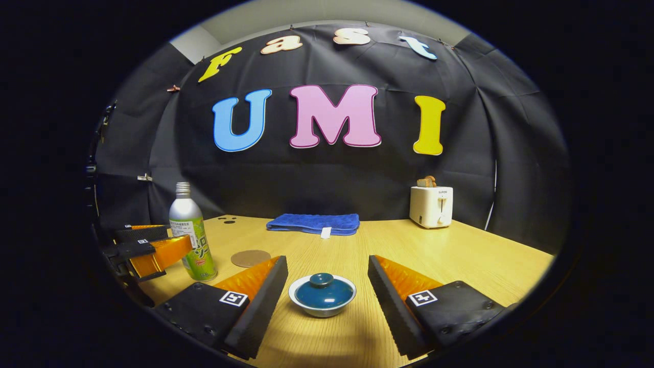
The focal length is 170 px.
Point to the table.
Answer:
(460, 260)

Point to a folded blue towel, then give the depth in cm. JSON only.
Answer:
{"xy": [312, 223], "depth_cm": 65.0}

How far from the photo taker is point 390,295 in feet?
0.248

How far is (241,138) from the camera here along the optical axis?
65.8 cm

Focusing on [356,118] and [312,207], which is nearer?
[356,118]

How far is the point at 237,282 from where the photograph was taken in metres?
0.087

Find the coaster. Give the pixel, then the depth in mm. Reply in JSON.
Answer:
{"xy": [250, 257], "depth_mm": 336}

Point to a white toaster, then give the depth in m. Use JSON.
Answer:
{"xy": [430, 205], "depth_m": 0.514}

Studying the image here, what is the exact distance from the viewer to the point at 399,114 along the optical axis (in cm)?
60.0

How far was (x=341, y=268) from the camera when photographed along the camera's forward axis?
31.5 centimetres

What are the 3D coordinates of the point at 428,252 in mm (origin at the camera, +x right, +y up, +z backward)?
(264, -188, -338)

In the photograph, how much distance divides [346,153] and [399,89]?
17.03 inches

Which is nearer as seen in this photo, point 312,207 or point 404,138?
point 404,138

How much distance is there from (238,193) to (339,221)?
522 millimetres

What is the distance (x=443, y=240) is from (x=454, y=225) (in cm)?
20.6

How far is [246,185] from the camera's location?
29.05 inches

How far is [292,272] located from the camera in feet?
0.959

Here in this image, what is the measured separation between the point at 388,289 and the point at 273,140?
72.0 cm

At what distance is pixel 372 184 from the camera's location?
2.322 feet

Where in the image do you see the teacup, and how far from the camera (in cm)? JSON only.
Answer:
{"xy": [322, 296], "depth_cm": 13.3}

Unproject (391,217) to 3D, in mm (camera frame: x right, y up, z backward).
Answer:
(312, -162, -745)
